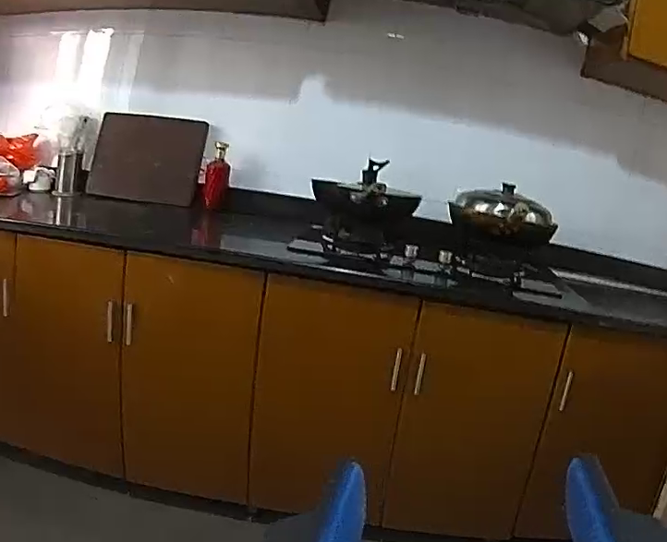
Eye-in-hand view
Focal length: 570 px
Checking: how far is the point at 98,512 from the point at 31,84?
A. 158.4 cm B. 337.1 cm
A
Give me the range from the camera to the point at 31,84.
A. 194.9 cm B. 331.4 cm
A
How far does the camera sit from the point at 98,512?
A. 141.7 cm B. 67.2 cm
A
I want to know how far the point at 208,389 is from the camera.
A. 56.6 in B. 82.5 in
A
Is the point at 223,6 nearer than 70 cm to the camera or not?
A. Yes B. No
B
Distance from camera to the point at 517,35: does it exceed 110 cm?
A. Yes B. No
A
